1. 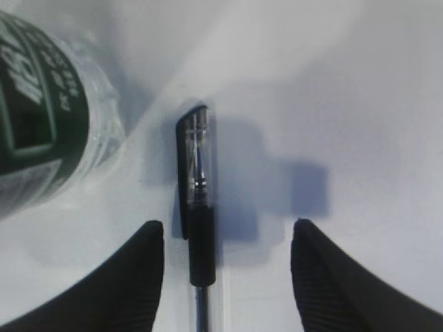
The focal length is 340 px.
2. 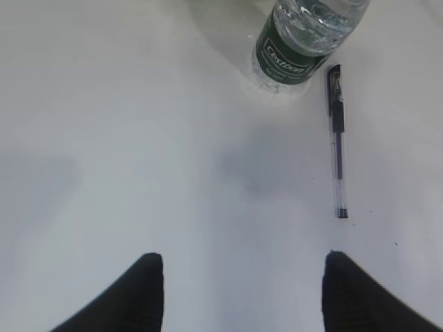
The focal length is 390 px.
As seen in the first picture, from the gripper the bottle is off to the left.
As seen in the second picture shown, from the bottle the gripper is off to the left.
